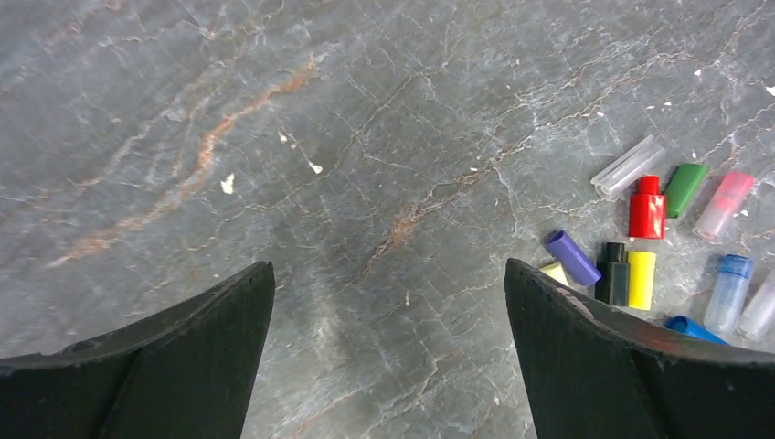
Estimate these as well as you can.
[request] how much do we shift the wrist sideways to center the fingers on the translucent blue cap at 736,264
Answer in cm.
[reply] That's 18.5 centimetres right.
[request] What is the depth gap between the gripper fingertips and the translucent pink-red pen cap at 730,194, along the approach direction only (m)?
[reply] 0.064 metres ahead.
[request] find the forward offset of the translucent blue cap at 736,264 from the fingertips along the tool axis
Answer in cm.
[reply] Close to 3.3 centimetres.
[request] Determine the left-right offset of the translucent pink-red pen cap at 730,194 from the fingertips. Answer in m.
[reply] For the translucent pink-red pen cap at 730,194: 0.185 metres right.
